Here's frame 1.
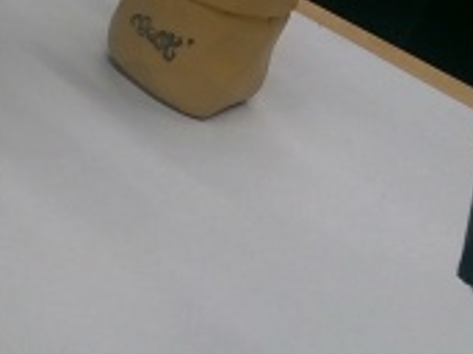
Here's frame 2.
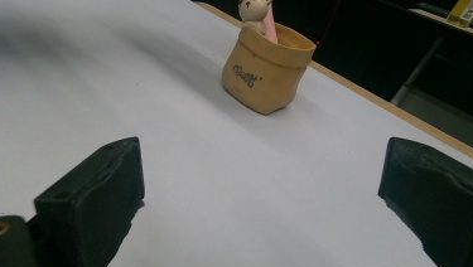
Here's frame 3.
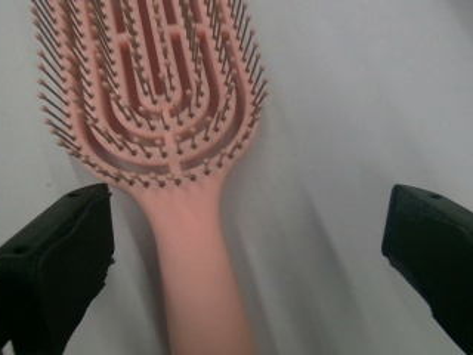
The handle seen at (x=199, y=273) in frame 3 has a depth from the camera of 9.2 centimeters.
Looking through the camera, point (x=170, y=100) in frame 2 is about 27.2 centimeters away.
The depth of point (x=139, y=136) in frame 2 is 21.8 centimeters.
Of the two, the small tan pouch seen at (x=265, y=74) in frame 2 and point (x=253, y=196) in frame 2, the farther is the small tan pouch seen at (x=265, y=74) in frame 2.
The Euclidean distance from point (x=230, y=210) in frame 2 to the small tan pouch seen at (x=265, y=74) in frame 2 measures 14.1 centimeters.
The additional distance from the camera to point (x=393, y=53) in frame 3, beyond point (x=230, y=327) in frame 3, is 5.0 centimeters.
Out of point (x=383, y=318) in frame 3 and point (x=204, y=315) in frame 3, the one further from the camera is point (x=383, y=318) in frame 3.
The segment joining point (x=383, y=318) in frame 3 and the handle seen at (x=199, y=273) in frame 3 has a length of 7.4 centimeters.
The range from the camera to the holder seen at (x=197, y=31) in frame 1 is 27.2 centimeters.
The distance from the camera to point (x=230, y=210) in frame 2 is 18.4 centimeters.
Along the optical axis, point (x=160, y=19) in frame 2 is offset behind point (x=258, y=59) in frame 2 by 18.4 centimeters.
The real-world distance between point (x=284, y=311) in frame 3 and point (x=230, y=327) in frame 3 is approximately 3.2 centimeters.
